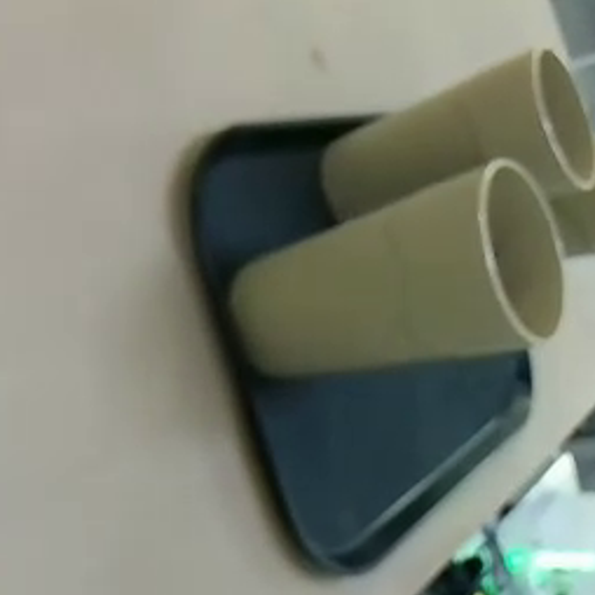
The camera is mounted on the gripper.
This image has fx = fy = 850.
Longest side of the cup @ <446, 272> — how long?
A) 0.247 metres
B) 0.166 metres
B
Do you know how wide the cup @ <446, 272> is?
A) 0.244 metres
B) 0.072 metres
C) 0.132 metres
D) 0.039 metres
B
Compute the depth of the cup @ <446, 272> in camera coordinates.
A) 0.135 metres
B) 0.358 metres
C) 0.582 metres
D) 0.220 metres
B
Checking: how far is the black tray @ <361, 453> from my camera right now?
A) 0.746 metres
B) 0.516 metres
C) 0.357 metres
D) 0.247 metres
B
